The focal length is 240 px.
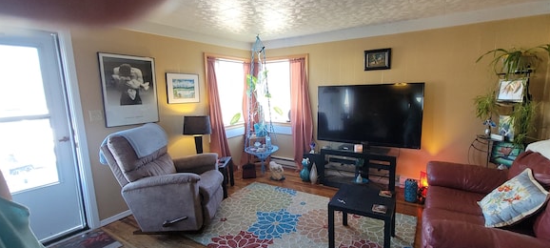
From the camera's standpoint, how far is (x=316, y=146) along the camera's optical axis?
12.4 feet

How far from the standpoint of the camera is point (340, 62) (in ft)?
11.3

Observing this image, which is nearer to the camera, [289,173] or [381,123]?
[381,123]

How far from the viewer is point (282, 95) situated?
4110 mm

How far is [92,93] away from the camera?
2.46 meters

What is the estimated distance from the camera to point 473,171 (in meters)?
2.08

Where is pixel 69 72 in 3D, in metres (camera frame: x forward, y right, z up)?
(2.27, -1.82, 0.46)

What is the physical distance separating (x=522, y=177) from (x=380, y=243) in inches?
43.8

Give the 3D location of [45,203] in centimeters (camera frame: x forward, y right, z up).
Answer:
(219, -196, -68)

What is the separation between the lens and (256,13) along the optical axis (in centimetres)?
259

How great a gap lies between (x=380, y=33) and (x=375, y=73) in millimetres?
506

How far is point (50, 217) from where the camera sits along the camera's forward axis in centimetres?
226

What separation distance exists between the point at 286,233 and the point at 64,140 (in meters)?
2.19

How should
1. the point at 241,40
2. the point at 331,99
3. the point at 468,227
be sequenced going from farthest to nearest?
the point at 241,40, the point at 331,99, the point at 468,227

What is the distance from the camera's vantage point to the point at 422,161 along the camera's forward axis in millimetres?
3037

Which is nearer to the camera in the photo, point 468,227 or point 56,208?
point 468,227

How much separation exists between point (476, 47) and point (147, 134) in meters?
3.61

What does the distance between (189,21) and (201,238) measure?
7.53 ft

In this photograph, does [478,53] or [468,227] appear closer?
[468,227]

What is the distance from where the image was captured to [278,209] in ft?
8.87

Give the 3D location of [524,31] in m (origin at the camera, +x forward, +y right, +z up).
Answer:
(2.36, 2.54, 0.93)

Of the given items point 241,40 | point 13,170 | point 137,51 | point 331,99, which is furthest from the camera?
point 241,40

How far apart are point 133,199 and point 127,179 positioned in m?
0.18
